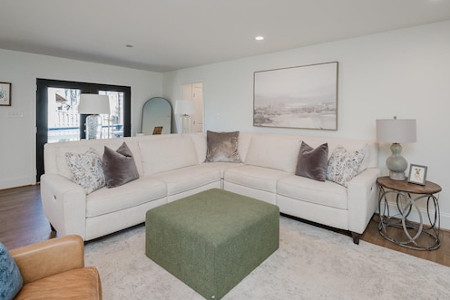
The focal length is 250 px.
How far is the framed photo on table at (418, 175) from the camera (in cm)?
265.4
